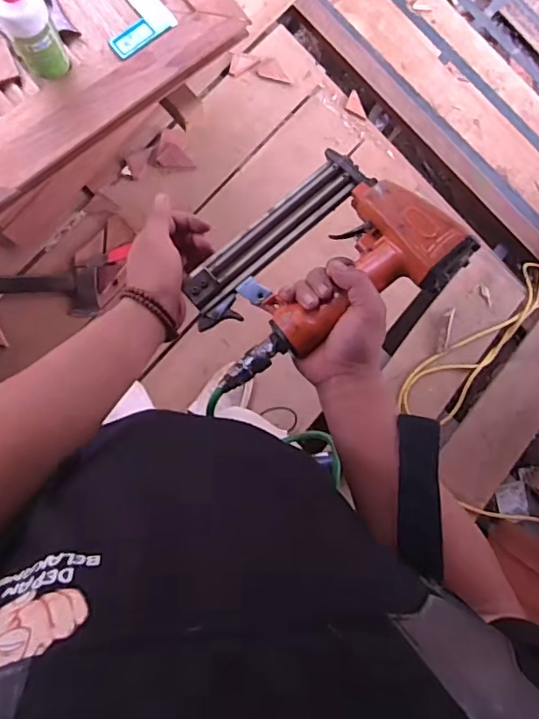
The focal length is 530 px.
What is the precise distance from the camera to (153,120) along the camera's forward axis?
4.159 feet

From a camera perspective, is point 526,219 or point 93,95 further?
point 526,219

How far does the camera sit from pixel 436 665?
0.24 m

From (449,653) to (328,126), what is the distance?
1.30 meters

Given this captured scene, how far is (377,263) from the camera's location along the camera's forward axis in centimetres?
48.3

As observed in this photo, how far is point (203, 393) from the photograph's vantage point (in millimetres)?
1309

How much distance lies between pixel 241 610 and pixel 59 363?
0.27 m

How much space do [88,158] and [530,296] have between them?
125.1 centimetres

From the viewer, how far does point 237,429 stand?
0.46 meters

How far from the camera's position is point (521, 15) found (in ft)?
6.10

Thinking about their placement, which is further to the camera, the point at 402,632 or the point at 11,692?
the point at 402,632

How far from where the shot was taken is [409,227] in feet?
1.53

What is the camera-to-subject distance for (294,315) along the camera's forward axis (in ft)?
1.57

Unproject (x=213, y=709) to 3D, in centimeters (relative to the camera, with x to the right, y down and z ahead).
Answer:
(-1.8, 11.1, 19.6)

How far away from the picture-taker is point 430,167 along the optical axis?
1973mm

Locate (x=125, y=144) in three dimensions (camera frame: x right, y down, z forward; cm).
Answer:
(-36.1, -54.8, 125.8)

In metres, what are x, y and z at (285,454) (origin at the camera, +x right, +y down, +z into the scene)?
(0.013, 0.068, 0.429)

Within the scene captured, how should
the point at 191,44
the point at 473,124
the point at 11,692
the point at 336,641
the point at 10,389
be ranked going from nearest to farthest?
the point at 11,692 → the point at 336,641 → the point at 10,389 → the point at 191,44 → the point at 473,124

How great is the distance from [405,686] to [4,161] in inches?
33.42

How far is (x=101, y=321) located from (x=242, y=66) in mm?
1102

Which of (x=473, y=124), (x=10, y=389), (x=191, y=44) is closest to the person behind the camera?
(x=10, y=389)

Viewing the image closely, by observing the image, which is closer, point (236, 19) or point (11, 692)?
point (11, 692)

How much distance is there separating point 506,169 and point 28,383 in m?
1.64
